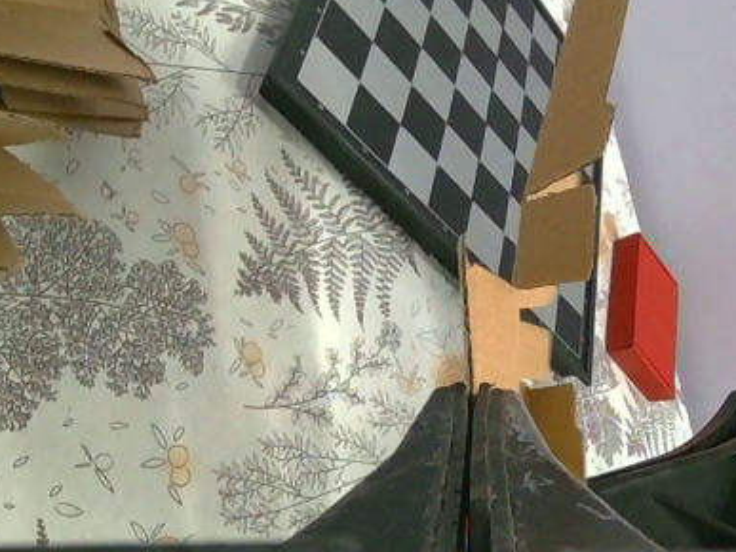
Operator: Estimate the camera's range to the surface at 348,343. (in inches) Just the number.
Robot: 16.8
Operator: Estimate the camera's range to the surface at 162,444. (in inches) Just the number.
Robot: 13.1
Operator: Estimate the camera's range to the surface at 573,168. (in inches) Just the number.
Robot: 7.7
